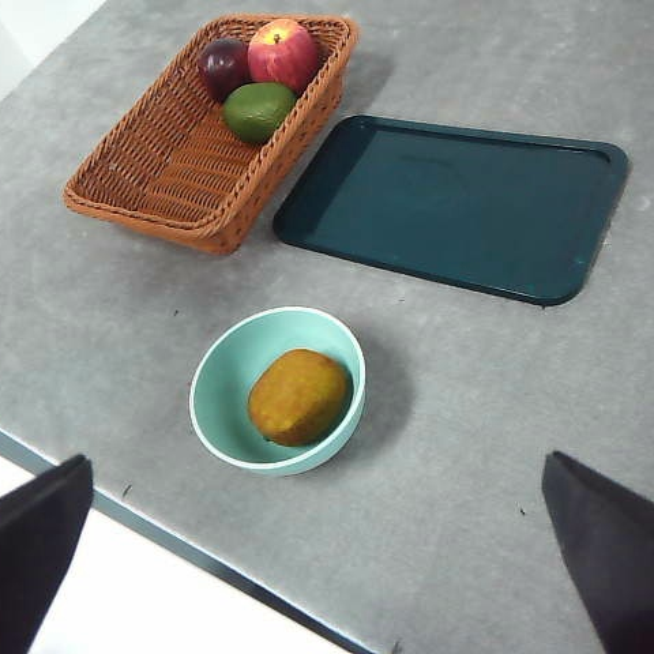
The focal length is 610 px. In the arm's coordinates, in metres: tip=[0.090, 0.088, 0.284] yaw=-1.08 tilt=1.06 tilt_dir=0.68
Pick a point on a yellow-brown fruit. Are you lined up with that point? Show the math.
Yellow-brown fruit: at (297, 395)
Where the gripper would land if lowered straight down: below the picture
Offset right in the picture ~ -0.084 m
Offset up in the picture ~ 0.158 m
Picture right, in the arm's axes = (cos(yaw), sin(yaw)) = (cos(-1.08), sin(-1.08)) = (0.471, -0.882)
Picture up, in the arm's axes = (-sin(yaw), cos(yaw)) = (0.882, 0.471)
Move = offset right * picture right + offset up * picture up = -0.084 * (0.471, -0.882) + 0.158 * (0.882, 0.471) = (0.100, 0.149) m
Target = tip + move = (0.090, 0.088) + (0.100, 0.149) = (0.190, 0.237) m
Distance to move = sqrt(0.100**2 + 0.149**2) = 0.179 m
Lined up (within 0.02 m)? 0.179 >= 0.02, so no
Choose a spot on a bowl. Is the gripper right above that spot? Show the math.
Bowl: at (220, 424)
Where the gripper would land if lowered straight down: below the picture
Offset right in the picture ~ -0.142 m
Offset up in the picture ~ 0.151 m
Picture right, in the arm's axes = (cos(yaw), sin(yaw)) = (cos(-1.08), sin(-1.08)) = (0.471, -0.882)
Picture up, in the arm's axes = (-sin(yaw), cos(yaw)) = (0.882, 0.471)
Move = offset right * picture right + offset up * picture up = -0.142 * (0.471, -0.882) + 0.151 * (0.882, 0.471) = (0.066, 0.196) m
Target = tip + move = (0.090, 0.088) + (0.066, 0.196) = (0.156, 0.284) m
Distance to move = sqrt(0.066**2 + 0.196**2) = 0.207 m
Lined up (within 0.02 m)? 0.207 >= 0.02, so no
